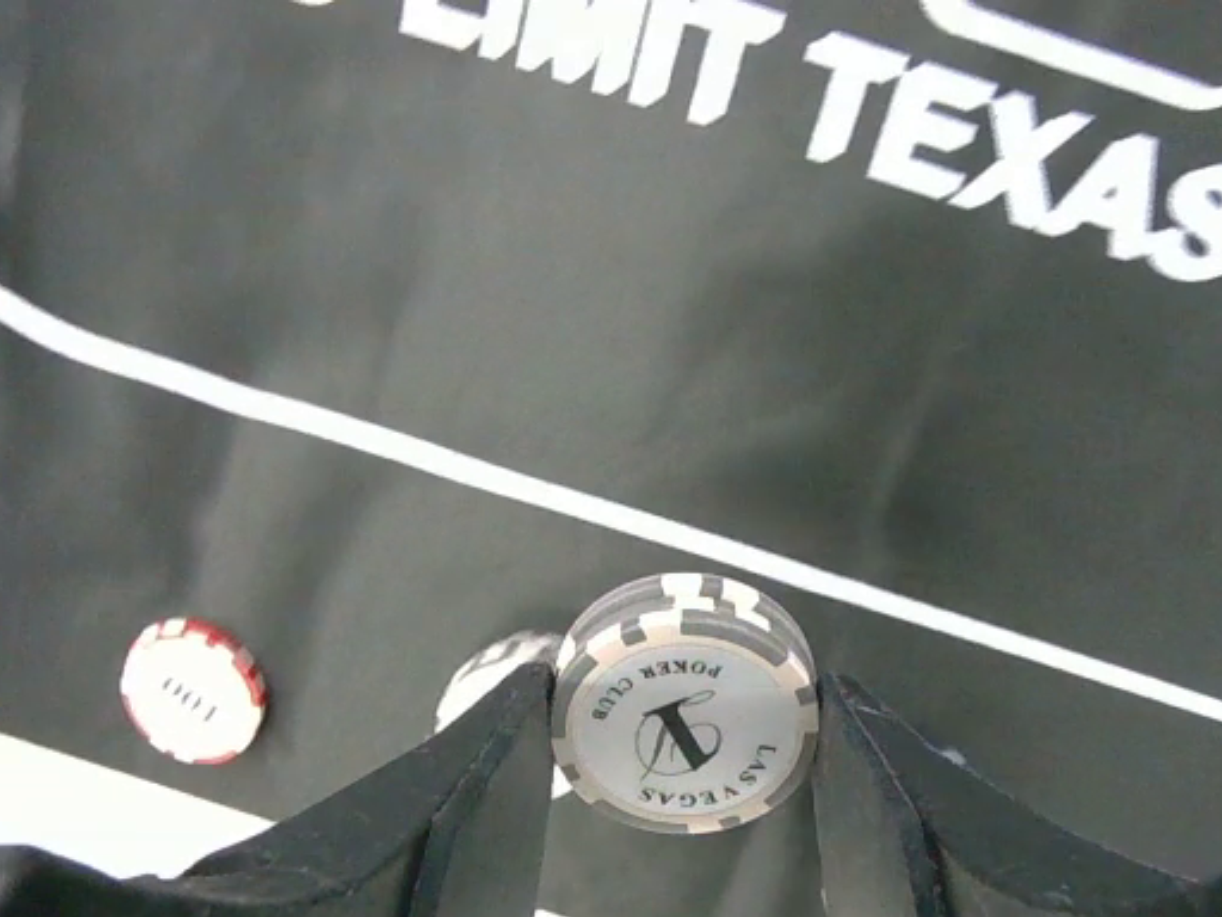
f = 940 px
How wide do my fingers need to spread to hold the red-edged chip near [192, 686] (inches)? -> 1.6 inches
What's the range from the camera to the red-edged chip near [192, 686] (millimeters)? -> 262 millimeters
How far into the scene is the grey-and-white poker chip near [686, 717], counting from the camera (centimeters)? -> 13.9 centimeters
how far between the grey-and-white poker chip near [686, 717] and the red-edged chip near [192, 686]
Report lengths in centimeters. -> 18.8 centimeters
